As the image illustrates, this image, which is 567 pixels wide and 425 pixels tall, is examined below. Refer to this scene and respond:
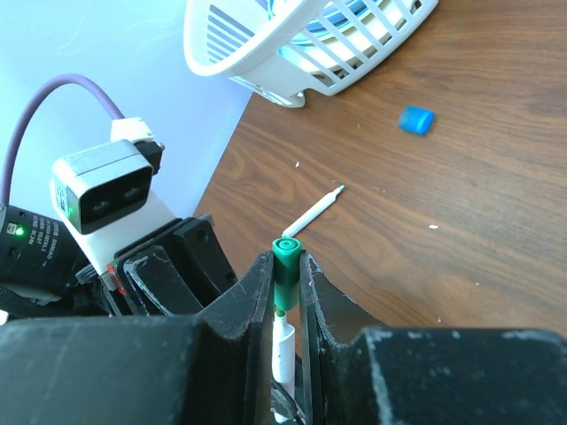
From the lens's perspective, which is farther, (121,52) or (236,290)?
(121,52)

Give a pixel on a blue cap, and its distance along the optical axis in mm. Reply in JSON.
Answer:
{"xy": [415, 119], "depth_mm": 369}

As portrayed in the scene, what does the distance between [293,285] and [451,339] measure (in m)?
0.114

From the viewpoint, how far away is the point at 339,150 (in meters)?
0.459

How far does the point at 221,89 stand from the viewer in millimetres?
670

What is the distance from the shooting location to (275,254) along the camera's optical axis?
14.1 cm

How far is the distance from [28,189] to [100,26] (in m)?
0.286

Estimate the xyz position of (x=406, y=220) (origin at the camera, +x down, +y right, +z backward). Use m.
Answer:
(0.002, 0.121, -0.363)

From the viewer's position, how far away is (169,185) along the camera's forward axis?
0.694 meters

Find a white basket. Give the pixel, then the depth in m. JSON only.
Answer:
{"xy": [266, 87], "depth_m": 0.467}

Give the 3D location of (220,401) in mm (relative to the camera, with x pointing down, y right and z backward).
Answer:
(28, -11, -52)

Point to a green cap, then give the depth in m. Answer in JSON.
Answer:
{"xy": [285, 252], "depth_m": 0.138}

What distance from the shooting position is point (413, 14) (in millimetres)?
392

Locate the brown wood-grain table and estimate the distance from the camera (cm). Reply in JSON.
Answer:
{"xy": [496, 221], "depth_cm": 30.1}

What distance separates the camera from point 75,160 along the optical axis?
6.56 inches

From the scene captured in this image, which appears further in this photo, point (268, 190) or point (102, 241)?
point (268, 190)

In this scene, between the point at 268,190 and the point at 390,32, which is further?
the point at 268,190

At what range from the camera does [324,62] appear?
42.5cm

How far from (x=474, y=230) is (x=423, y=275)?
0.063 metres

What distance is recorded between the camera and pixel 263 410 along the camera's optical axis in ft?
0.294

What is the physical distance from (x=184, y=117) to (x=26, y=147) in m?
0.256
